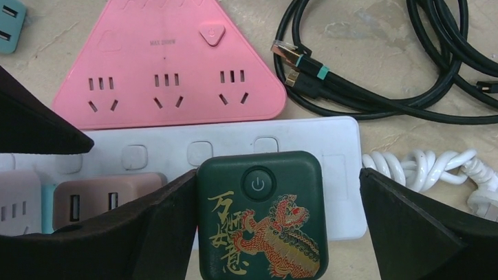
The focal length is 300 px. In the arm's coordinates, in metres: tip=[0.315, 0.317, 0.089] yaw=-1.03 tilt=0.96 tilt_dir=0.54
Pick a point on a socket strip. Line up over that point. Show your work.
Socket strip: at (168, 151)
Going straight down, the gripper lands at: (282, 172)
Gap right in the picture: about -0.073 m
Gap up in the picture: about 0.012 m
Picture right, in the arm's axes = (cos(yaw), sin(yaw)) = (cos(-1.03), sin(-1.03)) = (0.515, -0.857)
Picture up, in the arm's axes = (-sin(yaw), cos(yaw)) = (0.857, 0.515)
Move = gap right * picture right + gap up * picture up = -0.073 * (0.515, -0.857) + 0.012 * (0.857, 0.515) = (-0.027, 0.069) m
Target = tip + move = (0.315, 0.317) + (-0.027, 0.069) = (0.288, 0.386) m
Distance to move = sqrt((-0.027)^2 + 0.069^2) = 0.074 m
Lined up already (within 0.02 m)? 0.074 >= 0.02, so no
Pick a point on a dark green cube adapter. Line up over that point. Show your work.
Dark green cube adapter: at (261, 210)
Going straight down, the gripper lands at: (282, 172)
Gap right in the picture: about -0.009 m
Gap up in the picture: about -0.015 m
Picture right, in the arm's axes = (cos(yaw), sin(yaw)) = (cos(-1.03), sin(-1.03)) = (0.515, -0.857)
Picture up, in the arm's axes = (-sin(yaw), cos(yaw)) = (0.857, 0.515)
Move = gap right * picture right + gap up * picture up = -0.009 * (0.515, -0.857) + (-0.015) * (0.857, 0.515) = (-0.017, 0.000) m
Target = tip + move = (0.315, 0.317) + (-0.017, 0.000) = (0.298, 0.317) m
Distance to move = sqrt((-0.017)^2 + 0.000^2) = 0.017 m
Lined up already (within 0.02 m)? 0.017 < 0.02, so yes
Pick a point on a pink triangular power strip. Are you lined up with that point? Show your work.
Pink triangular power strip: at (170, 69)
Going straight down, the gripper lands at: (282, 172)
Gap right in the picture: about -0.072 m
Gap up in the picture: about 0.063 m
Picture right, in the arm's axes = (cos(yaw), sin(yaw)) = (cos(-1.03), sin(-1.03)) = (0.515, -0.857)
Picture up, in the arm's axes = (-sin(yaw), cos(yaw)) = (0.857, 0.515)
Move = gap right * picture right + gap up * picture up = -0.072 * (0.515, -0.857) + 0.063 * (0.857, 0.515) = (0.017, 0.094) m
Target = tip + move = (0.315, 0.317) + (0.017, 0.094) = (0.332, 0.411) m
Distance to move = sqrt(0.017^2 + 0.094^2) = 0.096 m
Lined up (within 0.02 m)? 0.096 >= 0.02, so no
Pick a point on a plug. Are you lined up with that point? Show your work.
Plug: at (87, 197)
Going straight down, the gripper lands at: (282, 172)
Gap right in the picture: about -0.093 m
Gap up in the picture: about -0.012 m
Picture right, in the arm's axes = (cos(yaw), sin(yaw)) = (cos(-1.03), sin(-1.03)) = (0.515, -0.857)
Picture up, in the arm's axes = (-sin(yaw), cos(yaw)) = (0.857, 0.515)
Move = gap right * picture right + gap up * picture up = -0.093 * (0.515, -0.857) + (-0.012) * (0.857, 0.515) = (-0.058, 0.074) m
Target = tip + move = (0.315, 0.317) + (-0.058, 0.074) = (0.257, 0.391) m
Distance to move = sqrt((-0.058)^2 + 0.074^2) = 0.094 m
Lined up (within 0.02 m)? 0.094 >= 0.02, so no
